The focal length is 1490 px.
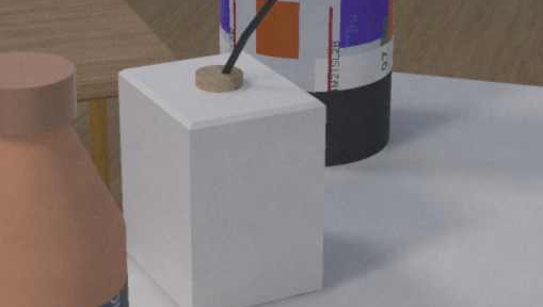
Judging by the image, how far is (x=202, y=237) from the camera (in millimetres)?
581

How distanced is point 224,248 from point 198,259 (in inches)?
0.44

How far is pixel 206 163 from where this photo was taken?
57.0 cm

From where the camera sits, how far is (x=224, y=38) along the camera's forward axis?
29.34 inches

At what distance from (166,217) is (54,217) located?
0.199 metres

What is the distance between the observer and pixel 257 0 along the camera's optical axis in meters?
0.715

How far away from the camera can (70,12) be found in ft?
6.856

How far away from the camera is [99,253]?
0.408m

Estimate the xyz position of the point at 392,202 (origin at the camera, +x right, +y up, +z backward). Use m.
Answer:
(0.057, -0.023, -0.703)

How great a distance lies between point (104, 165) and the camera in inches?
90.96

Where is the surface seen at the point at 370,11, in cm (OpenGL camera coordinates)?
(4.8, 6.9, -72.2)

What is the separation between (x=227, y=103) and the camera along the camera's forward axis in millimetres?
582

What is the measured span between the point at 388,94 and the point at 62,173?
376mm
